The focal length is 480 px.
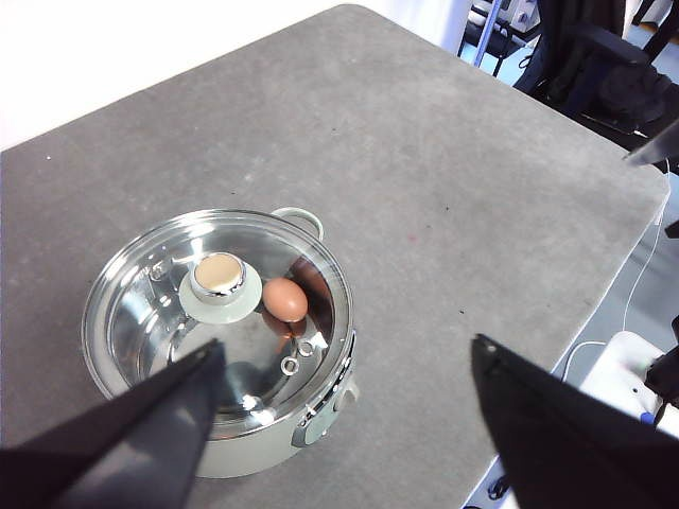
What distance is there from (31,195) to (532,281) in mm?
714

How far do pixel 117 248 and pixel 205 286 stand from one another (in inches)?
11.96

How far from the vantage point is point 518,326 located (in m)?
0.636

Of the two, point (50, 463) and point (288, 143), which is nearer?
point (50, 463)

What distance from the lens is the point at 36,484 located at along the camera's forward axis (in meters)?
0.063

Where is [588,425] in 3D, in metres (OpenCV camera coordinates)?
(0.041, 0.029, 0.083)

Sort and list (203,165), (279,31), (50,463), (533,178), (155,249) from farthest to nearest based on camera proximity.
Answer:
1. (279,31)
2. (533,178)
3. (203,165)
4. (155,249)
5. (50,463)

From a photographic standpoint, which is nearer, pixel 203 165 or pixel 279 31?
pixel 203 165

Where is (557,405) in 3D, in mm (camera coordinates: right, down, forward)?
(39, 28, 90)

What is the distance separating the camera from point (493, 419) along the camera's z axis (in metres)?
0.116

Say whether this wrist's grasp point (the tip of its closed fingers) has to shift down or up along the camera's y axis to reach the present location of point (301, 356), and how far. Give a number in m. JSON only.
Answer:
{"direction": "down", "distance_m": 0.080}

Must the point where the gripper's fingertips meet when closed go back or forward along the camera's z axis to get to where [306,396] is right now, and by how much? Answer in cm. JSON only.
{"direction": "forward", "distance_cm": 28.2}

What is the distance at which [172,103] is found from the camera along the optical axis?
82.8 cm

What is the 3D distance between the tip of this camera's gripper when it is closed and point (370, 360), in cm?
46.5

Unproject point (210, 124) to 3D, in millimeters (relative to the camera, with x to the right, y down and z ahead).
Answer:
(-229, -218, 807)

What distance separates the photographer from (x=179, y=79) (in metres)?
0.872

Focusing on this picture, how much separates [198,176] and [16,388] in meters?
0.364

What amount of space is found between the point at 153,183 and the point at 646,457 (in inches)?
29.05

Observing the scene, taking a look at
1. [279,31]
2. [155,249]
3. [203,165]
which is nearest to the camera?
[155,249]

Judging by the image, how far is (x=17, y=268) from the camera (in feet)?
1.995

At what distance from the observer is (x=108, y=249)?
63.9 centimetres

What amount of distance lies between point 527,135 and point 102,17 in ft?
2.375

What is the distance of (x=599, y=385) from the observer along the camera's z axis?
0.612 m

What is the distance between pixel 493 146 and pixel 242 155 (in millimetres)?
435

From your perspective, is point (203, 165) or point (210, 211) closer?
point (210, 211)

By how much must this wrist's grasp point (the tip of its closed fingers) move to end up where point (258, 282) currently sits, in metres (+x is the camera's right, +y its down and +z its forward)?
(-0.080, -0.002, 0.299)

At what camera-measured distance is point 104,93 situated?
0.800 metres
